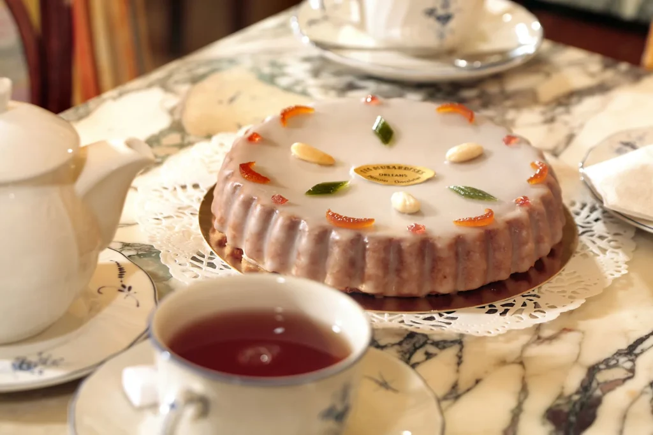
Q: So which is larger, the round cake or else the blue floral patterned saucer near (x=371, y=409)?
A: round cake
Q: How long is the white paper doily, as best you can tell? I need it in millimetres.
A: 247
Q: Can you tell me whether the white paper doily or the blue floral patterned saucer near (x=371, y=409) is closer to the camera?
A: blue floral patterned saucer
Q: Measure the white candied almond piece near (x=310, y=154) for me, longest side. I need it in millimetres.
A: 25
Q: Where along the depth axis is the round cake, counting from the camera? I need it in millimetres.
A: 592
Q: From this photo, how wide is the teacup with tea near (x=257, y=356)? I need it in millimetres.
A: 81
